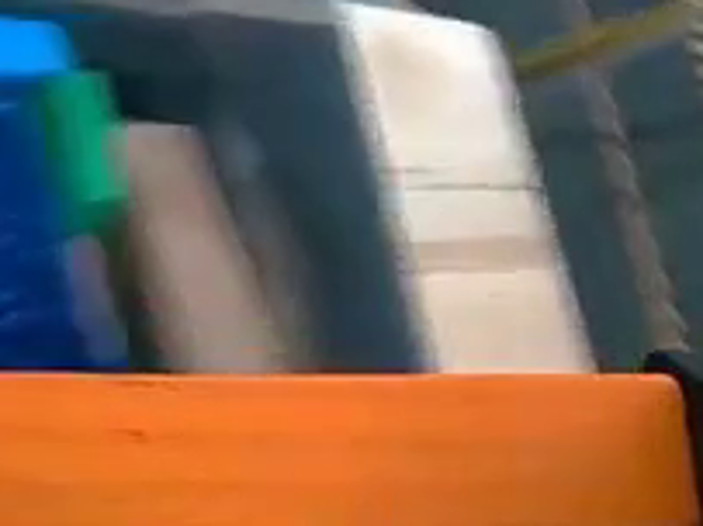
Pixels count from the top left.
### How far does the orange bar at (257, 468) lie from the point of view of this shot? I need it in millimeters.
90 mm.

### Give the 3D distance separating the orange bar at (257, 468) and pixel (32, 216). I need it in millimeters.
139 mm.

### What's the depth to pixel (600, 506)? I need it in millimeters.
97 mm.

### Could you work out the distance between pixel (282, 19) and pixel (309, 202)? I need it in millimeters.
51 mm.

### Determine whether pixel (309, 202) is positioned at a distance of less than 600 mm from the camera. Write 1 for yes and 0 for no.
1

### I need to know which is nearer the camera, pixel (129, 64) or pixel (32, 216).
Pixel (32, 216).

